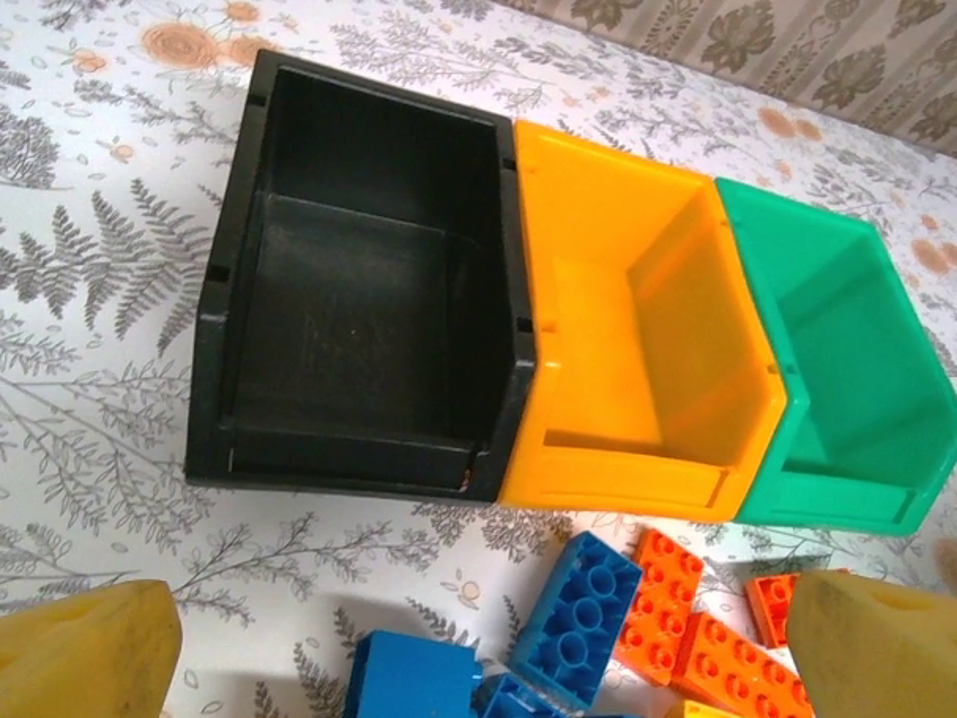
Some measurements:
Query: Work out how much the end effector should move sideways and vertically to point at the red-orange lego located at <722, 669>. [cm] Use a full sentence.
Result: Lining the jaws up with the red-orange lego located at <722, 669> requires a translation of 10.7 cm to the right and 15.7 cm down.
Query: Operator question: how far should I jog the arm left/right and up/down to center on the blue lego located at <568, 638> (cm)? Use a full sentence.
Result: Depth aside, aligning with the blue lego located at <568, 638> needs a move of 3.7 cm to the right and 13.1 cm down.
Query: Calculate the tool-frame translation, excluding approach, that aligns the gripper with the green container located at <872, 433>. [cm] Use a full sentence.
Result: The gripper should go 22.8 cm to the right and 10.8 cm down.
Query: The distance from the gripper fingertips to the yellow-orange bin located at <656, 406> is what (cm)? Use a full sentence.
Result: The straight-line distance between the gripper tips and the yellow-orange bin located at <656, 406> is 27.0 cm.
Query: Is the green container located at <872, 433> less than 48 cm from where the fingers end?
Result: yes
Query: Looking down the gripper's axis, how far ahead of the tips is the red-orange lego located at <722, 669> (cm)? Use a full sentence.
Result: To be level with the red-orange lego located at <722, 669>, the gripper must still advance 11.4 cm.
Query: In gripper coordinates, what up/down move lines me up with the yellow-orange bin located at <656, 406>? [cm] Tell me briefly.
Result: Move 9.1 cm down.
